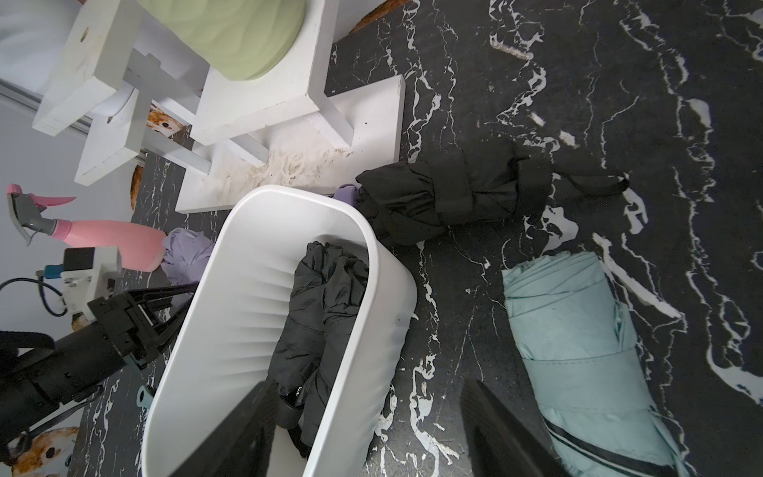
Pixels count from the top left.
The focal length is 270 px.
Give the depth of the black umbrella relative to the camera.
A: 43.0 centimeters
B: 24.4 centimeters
B: 24.4 centimeters
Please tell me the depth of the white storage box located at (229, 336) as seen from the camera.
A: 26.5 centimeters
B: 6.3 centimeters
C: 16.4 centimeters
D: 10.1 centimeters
A: 26.5 centimeters
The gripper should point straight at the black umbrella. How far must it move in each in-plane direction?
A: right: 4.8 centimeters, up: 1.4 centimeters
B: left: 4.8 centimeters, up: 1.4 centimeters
A: right: 4.8 centimeters, up: 1.4 centimeters
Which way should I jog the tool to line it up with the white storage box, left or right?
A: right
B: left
B: left
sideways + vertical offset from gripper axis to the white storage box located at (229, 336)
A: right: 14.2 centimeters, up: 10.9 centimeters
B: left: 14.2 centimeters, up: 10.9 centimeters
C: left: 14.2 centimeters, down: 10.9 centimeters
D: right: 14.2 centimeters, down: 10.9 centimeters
C: left: 14.2 centimeters, down: 10.9 centimeters
